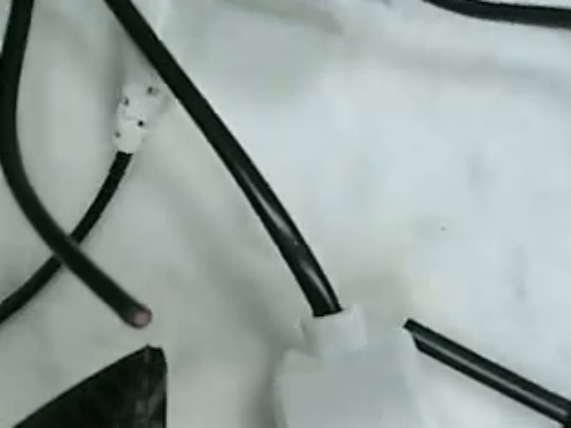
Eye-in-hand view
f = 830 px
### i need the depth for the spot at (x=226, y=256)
approximately 7.5 inches

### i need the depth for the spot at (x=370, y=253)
approximately 7.2 inches

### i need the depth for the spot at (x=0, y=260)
approximately 8.2 inches

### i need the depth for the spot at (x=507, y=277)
approximately 6.9 inches

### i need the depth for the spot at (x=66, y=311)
approximately 8.0 inches

